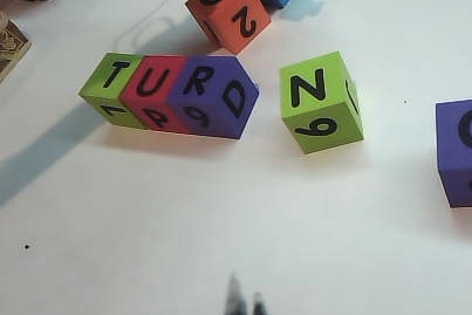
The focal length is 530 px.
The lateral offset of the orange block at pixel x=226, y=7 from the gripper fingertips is 65 mm to the left.
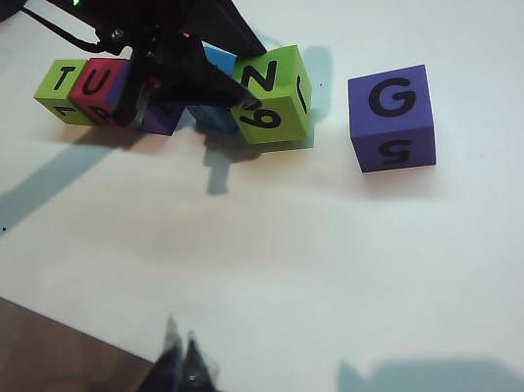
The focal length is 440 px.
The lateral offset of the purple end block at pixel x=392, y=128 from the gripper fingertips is 112 mm to the right.
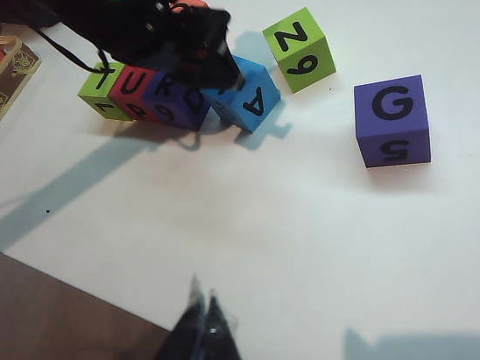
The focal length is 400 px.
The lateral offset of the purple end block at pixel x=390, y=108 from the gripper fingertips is 117 mm to the right.
